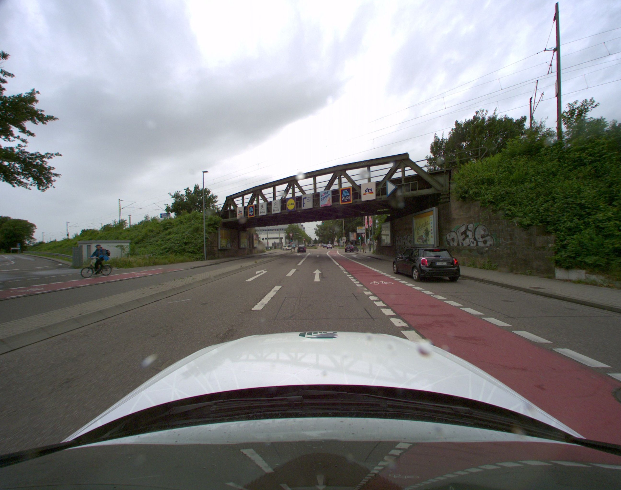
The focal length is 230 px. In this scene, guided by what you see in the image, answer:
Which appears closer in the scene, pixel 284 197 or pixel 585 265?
pixel 585 265

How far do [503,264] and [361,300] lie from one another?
8.73 meters

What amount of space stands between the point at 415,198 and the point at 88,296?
22.0 m

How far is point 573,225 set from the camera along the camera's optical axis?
851 centimetres

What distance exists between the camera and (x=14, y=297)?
853 centimetres

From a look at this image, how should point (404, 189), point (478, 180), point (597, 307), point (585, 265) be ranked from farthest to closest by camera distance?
point (404, 189) → point (478, 180) → point (585, 265) → point (597, 307)

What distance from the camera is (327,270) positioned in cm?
1419

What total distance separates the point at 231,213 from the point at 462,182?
90.0 ft

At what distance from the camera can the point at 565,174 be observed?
34.9 ft

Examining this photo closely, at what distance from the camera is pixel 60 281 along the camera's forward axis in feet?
39.5

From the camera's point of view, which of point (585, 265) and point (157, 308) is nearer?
point (157, 308)

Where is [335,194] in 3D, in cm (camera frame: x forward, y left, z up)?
(2278, -204, 477)

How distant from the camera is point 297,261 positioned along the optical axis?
21548mm

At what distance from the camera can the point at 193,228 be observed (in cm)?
2824

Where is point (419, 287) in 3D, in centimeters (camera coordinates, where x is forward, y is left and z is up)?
(814, -366, -151)

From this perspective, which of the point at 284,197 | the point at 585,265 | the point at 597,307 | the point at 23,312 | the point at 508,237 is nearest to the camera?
the point at 597,307

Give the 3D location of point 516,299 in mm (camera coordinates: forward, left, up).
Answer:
(6259, -5429, -1491)

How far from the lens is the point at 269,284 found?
30.3 ft

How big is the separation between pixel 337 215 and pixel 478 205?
2138 cm

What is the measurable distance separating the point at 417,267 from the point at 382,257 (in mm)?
16758

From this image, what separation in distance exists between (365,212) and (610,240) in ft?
64.7

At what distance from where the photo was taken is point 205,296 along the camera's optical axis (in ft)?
23.4

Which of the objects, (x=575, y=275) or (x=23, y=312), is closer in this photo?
(x=23, y=312)
